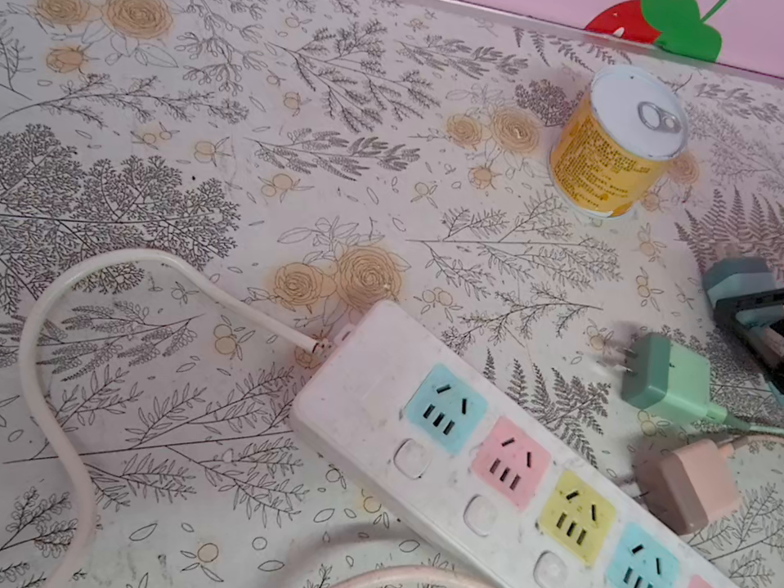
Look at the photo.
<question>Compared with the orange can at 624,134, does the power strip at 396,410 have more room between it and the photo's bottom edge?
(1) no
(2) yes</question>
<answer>1</answer>
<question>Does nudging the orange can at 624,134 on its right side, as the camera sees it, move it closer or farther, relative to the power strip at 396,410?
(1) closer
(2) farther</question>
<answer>1</answer>
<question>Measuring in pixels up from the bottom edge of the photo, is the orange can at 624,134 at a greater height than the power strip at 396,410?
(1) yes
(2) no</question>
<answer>1</answer>
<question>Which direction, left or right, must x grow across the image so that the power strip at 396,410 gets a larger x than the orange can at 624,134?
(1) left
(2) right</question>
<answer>1</answer>
